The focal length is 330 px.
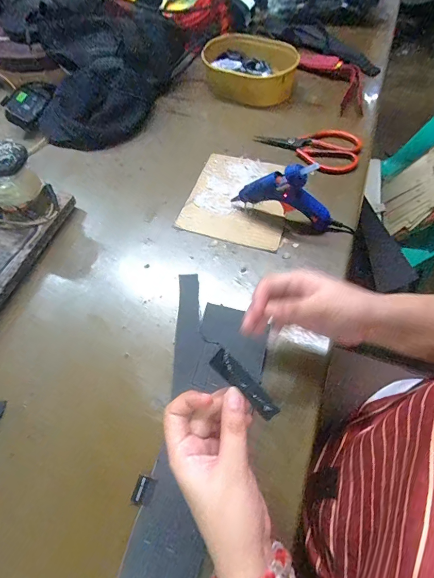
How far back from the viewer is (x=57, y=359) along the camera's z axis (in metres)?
0.41

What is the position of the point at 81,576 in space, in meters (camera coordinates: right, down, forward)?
(-0.124, 0.264, 0.301)

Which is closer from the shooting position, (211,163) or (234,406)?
(234,406)

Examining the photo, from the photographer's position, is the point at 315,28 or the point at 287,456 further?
the point at 315,28

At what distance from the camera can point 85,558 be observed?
30.7 centimetres

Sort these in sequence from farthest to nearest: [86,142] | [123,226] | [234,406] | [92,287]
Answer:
1. [86,142]
2. [123,226]
3. [92,287]
4. [234,406]

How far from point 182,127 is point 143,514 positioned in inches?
23.55

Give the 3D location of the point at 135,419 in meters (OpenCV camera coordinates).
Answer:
(-0.091, 0.146, 0.367)

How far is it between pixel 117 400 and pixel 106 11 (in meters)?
0.63

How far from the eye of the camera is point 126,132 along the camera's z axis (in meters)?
0.59

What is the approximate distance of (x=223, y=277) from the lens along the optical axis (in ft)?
1.48

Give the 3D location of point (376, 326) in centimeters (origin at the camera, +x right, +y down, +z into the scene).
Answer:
(15.1, 3.6, 31.0)

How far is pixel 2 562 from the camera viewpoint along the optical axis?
1.028ft

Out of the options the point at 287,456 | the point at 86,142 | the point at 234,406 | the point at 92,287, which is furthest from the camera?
the point at 86,142

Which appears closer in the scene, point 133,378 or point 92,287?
point 133,378

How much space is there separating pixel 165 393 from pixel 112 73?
1.863 ft

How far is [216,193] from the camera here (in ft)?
1.72

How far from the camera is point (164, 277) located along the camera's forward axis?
45.4cm

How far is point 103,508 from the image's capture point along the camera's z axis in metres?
0.33

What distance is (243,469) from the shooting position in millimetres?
227

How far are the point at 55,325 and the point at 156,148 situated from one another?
0.35m

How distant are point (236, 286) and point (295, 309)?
0.511ft

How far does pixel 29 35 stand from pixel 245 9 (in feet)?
1.44
